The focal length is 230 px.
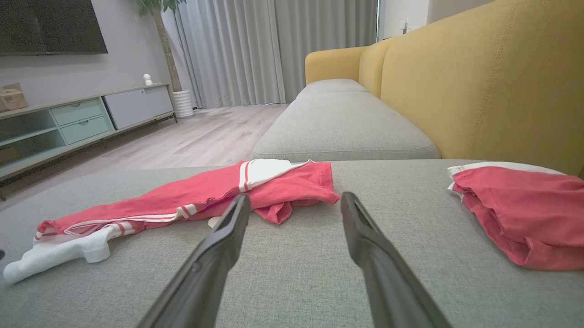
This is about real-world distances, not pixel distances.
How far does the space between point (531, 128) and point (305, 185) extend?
0.566 m

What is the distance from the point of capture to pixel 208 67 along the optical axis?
3615mm

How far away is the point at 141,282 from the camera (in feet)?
0.727

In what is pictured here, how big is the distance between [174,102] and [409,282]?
3.527 metres

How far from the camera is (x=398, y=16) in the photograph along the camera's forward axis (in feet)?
6.835

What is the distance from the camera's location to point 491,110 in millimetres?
488

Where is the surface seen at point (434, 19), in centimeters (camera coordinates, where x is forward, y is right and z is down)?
(136.2, 89.3, -102.2)

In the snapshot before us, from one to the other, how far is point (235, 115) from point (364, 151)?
9.192 ft

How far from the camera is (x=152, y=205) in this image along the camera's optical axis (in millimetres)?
306

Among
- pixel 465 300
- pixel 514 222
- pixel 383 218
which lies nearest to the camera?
pixel 465 300

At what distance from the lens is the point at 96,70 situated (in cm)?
222.4

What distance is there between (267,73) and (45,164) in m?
2.868

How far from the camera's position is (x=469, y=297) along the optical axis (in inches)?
7.10

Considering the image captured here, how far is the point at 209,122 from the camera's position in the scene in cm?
280.5

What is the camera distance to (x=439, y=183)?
1.111 feet

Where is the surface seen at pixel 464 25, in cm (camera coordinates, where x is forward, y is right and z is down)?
(55.8, 44.6, -40.7)

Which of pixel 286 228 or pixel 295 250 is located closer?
pixel 295 250

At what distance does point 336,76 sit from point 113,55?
8.250 feet

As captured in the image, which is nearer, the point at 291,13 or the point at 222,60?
the point at 291,13

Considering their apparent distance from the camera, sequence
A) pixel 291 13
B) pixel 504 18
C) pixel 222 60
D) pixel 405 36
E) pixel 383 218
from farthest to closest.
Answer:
pixel 222 60, pixel 291 13, pixel 405 36, pixel 504 18, pixel 383 218

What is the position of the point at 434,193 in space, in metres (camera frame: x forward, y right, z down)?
(0.314, 0.200, 0.016)

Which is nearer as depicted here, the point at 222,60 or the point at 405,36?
the point at 405,36

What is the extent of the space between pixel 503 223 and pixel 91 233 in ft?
1.478
